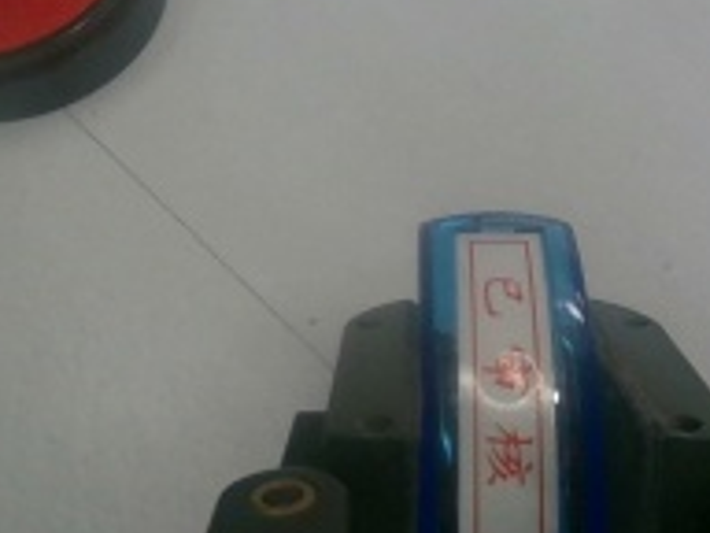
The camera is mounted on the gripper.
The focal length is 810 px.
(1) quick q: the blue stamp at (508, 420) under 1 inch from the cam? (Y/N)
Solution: N
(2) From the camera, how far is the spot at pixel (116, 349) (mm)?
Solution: It's roughly 153 millimetres from the lens.
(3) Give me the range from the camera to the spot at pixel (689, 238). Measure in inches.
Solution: The camera is 6.1 inches from the spot at pixel (689, 238).
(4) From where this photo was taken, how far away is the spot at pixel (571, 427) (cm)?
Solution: Close to 8.4 centimetres.
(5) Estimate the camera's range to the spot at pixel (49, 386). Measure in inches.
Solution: Its depth is about 5.9 inches.
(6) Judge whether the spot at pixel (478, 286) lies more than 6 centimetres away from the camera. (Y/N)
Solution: Y
